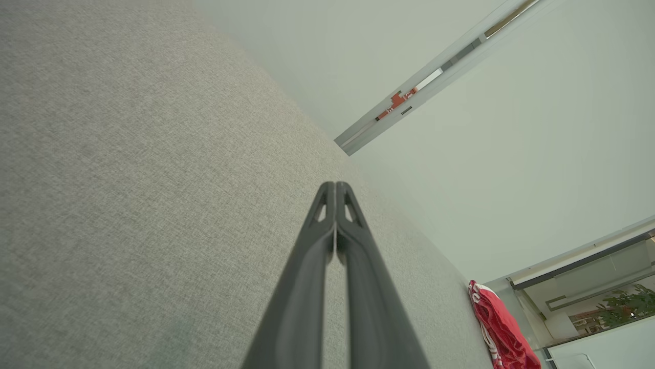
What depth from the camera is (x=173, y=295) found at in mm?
156

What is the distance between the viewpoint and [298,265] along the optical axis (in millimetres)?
66

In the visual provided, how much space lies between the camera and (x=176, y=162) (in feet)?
0.663

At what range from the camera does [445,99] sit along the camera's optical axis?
721 mm

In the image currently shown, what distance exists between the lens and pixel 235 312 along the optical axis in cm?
17.7

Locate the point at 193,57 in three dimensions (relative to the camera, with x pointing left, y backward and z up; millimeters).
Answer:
(161, -295, 142)

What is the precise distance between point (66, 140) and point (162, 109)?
0.259ft

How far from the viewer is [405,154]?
83.0cm

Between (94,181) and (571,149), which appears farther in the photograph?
(571,149)

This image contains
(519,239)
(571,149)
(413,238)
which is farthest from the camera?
(519,239)

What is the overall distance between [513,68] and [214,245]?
2.725ft

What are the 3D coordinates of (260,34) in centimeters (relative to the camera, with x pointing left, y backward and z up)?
(18.6, -68.5, 39.2)

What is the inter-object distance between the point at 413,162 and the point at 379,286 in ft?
2.736

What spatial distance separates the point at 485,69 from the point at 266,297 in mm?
772

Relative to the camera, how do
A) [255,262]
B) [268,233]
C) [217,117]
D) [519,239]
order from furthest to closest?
[519,239] → [217,117] → [268,233] → [255,262]

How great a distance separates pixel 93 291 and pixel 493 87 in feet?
2.870

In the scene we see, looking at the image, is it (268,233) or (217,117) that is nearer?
(268,233)

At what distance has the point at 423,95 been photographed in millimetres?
723

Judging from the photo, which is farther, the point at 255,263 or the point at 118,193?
the point at 255,263

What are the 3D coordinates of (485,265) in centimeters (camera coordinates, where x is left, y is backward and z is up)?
(-70.5, -109.5, -39.9)

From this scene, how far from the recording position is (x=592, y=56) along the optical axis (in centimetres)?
62.2

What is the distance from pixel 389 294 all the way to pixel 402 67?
74.3cm

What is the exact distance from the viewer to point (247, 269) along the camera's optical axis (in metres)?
0.200
